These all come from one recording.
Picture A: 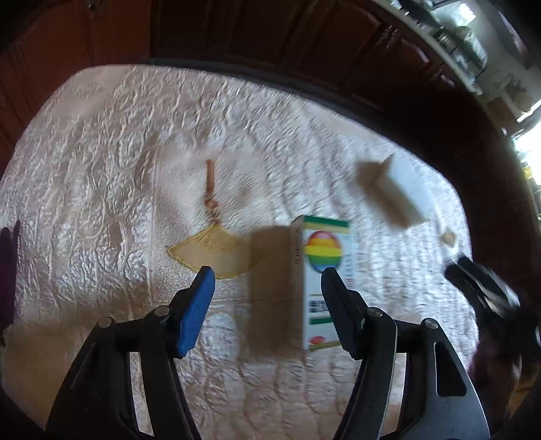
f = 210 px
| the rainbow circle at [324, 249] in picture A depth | 0.157 m. |
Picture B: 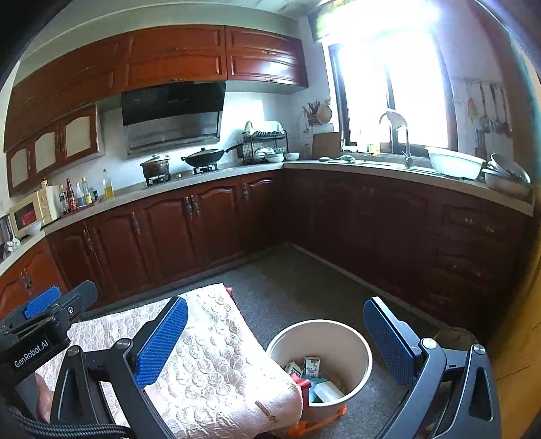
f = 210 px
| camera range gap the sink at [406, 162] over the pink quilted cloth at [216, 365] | 0.761 m. |
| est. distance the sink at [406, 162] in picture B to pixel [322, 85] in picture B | 1.233 m. |
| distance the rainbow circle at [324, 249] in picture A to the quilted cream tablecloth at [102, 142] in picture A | 0.236 m. |
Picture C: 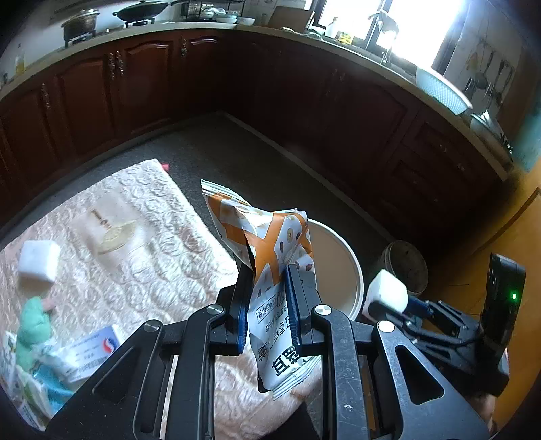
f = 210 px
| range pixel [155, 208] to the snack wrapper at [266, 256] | 0.261 m. |
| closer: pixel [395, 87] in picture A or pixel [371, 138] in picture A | Pixel [371, 138] in picture A. |
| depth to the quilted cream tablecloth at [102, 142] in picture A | 0.151 m. |
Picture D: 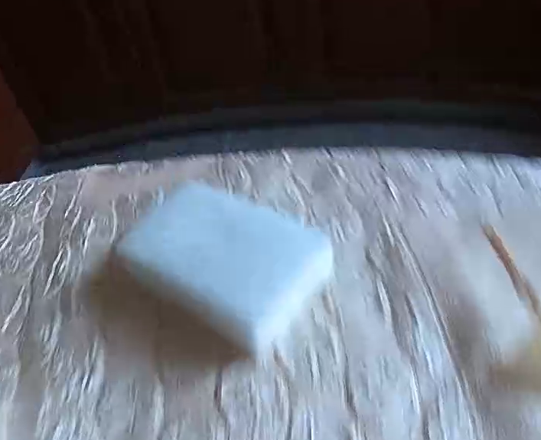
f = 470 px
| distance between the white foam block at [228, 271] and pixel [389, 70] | 1.128 m. |
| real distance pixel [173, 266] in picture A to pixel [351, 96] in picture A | 1.403 m. |
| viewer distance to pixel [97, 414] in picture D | 0.186 m. |
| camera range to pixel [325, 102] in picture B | 1.707 m. |
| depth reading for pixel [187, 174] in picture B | 1.560 m. |
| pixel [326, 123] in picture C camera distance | 1.028 m. |
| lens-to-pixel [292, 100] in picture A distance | 0.243 m. |
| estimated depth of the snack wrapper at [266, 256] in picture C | 0.098 m. |
